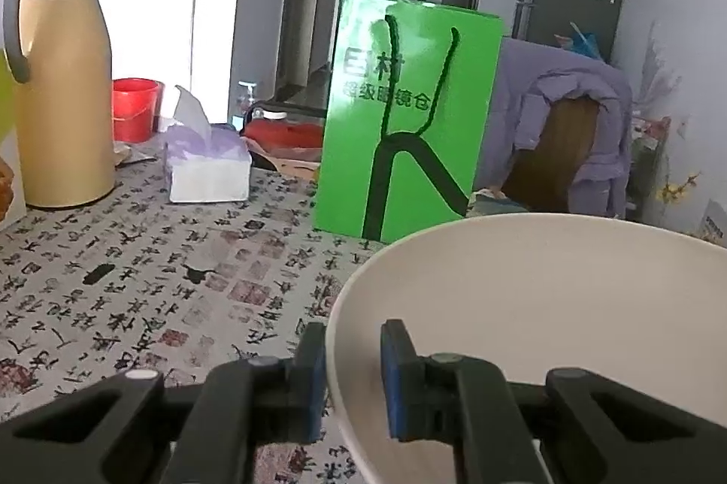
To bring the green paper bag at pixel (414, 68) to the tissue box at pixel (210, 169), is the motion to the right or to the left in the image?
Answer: left
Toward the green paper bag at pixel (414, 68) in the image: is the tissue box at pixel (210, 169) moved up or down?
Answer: up
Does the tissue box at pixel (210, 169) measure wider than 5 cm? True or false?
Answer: True
